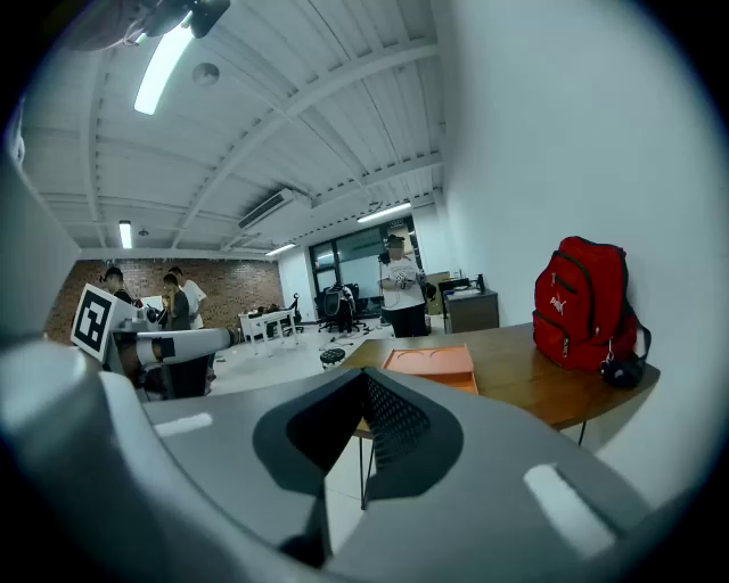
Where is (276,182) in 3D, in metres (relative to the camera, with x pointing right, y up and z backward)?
(-1.462, 1.685, -2.369)

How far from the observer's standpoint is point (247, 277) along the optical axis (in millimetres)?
4767

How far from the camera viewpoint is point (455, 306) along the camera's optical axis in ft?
4.95

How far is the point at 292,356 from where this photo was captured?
2.83 m

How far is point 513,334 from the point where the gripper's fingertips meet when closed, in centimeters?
79.2

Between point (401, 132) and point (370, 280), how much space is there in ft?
11.40

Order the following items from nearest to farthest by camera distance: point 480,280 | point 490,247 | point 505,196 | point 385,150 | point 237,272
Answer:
1. point 505,196
2. point 490,247
3. point 480,280
4. point 385,150
5. point 237,272

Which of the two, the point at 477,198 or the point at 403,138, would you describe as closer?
the point at 477,198

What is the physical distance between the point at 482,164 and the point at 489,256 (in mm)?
827

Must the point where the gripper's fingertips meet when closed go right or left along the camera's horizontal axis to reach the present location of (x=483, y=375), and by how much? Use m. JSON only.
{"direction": "right", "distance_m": 0.351}

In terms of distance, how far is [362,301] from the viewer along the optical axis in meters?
4.85

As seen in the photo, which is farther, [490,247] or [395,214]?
[395,214]

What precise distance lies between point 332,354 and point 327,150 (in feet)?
8.91

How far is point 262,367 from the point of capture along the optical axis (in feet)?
8.21

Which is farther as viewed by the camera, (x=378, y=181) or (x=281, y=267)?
(x=281, y=267)

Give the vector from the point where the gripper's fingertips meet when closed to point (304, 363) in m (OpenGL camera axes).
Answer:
(-0.962, -1.168, -2.391)

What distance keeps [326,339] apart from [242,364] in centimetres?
173.7

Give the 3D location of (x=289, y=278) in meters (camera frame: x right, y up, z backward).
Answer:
(-2.471, 0.259, -5.306)

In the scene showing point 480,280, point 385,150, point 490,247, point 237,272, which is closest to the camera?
point 490,247

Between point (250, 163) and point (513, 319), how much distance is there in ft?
11.13

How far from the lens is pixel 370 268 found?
4.67m

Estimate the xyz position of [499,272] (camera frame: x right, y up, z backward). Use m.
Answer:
(1.129, 0.116, -1.249)

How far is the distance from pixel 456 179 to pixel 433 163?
0.65m

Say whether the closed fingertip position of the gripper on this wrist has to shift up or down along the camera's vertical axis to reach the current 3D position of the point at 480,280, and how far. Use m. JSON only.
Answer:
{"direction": "up", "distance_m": 0.116}

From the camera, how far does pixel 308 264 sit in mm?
5060

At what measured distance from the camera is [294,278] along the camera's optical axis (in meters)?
5.22

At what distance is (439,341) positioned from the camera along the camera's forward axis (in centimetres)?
73.6
